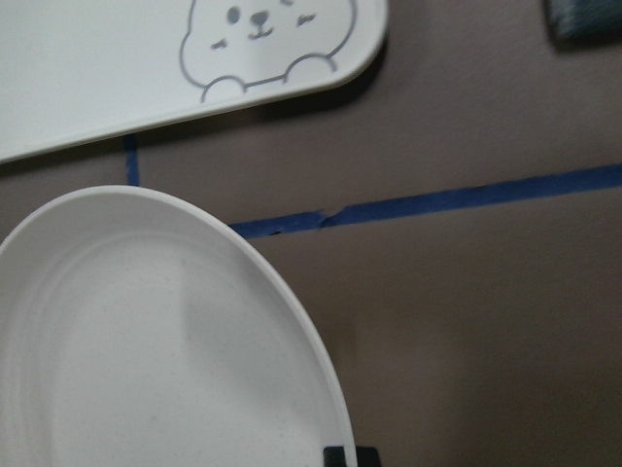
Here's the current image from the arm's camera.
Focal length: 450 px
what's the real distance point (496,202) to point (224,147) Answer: 15.2cm
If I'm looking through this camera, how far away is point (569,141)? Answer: 19.9cm
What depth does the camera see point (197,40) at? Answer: 27.2cm
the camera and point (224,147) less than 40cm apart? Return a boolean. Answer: true
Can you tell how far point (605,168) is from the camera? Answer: 19.3cm
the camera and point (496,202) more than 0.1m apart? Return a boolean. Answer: true
